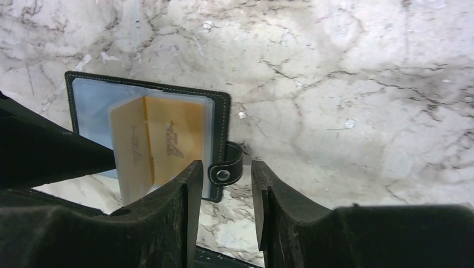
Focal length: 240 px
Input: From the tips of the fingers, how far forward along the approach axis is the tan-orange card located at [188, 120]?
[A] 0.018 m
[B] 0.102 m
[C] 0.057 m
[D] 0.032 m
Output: [C]
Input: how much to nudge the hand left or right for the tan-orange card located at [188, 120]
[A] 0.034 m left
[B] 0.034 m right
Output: [A]
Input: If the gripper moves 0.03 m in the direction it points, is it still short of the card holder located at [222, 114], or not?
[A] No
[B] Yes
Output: [B]
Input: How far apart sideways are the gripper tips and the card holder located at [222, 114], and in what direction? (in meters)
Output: 0.006 m left.
